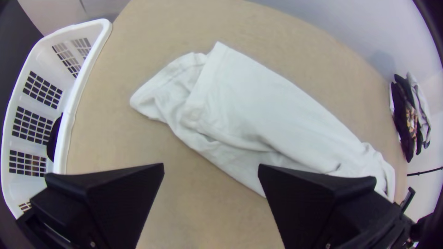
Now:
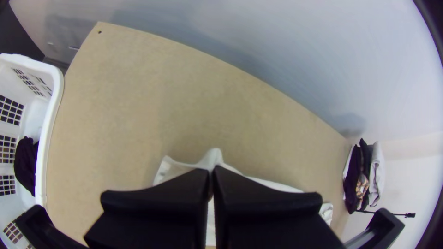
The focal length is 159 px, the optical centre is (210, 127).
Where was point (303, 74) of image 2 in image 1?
[318, 15]
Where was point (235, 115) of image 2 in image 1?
[267, 28]
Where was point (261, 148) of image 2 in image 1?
[300, 54]
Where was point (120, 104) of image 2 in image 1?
[165, 25]
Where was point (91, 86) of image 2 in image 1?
[138, 21]
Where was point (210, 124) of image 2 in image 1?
[246, 32]
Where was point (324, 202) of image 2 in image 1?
[382, 134]
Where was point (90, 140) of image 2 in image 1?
[137, 51]
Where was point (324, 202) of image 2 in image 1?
[382, 133]
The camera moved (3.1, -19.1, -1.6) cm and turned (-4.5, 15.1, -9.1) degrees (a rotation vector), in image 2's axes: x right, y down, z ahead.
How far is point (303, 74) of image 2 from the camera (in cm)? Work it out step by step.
In image 1: (318, 15)
Lens distortion: too large to triangulate
Depth ~ 43.1 cm
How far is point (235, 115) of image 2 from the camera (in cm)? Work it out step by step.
In image 1: (267, 28)
Lens distortion: too large to triangulate
Depth ~ 29.8 cm
